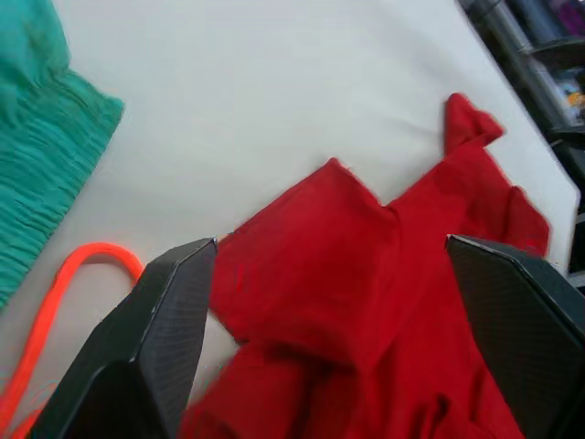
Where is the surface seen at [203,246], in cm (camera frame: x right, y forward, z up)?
(-2.2, 9.0, -0.7)

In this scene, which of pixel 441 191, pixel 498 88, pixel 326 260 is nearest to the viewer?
pixel 326 260

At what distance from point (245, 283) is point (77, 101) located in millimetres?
97

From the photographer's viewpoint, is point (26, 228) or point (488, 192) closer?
point (26, 228)

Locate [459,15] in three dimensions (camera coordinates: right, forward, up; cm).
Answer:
(25.4, 54.0, 31.0)

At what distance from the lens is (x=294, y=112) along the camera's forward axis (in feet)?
0.763

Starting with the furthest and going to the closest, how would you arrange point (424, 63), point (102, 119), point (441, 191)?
point (424, 63), point (441, 191), point (102, 119)

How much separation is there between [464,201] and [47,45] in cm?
29.0

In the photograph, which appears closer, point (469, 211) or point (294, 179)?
point (294, 179)

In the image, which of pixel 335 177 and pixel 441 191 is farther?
pixel 441 191

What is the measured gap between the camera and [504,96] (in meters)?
0.510

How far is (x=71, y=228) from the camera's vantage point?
0.438ft

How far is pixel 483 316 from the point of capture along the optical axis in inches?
3.25

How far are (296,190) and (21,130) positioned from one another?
123 mm

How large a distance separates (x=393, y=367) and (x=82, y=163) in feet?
0.542

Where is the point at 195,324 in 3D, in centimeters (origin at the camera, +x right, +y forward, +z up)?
(-2.2, 8.1, -2.4)

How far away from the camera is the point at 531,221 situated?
335mm

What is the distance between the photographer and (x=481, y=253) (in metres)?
0.083

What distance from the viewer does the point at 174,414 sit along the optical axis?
0.067m

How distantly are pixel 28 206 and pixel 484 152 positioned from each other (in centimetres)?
35.6

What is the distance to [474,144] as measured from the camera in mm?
339

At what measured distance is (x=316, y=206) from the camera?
19.7 cm

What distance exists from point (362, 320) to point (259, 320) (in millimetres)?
45
